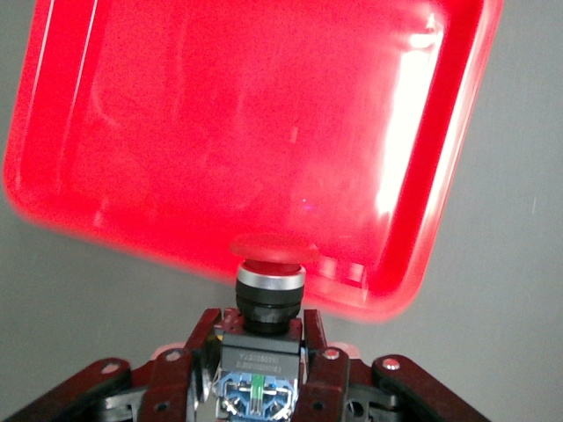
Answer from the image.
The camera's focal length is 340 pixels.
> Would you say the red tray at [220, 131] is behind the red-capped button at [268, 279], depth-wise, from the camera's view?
Yes.
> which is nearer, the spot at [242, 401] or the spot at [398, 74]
The nearer one is the spot at [242, 401].
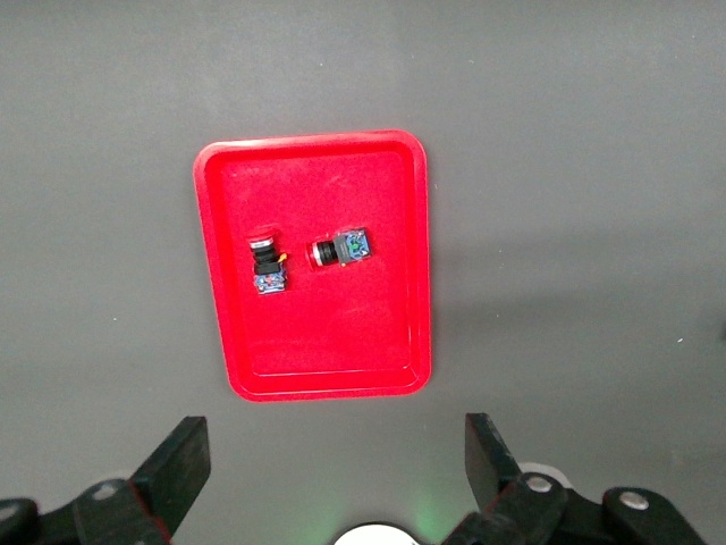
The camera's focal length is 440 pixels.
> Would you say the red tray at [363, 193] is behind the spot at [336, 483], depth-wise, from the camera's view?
No.
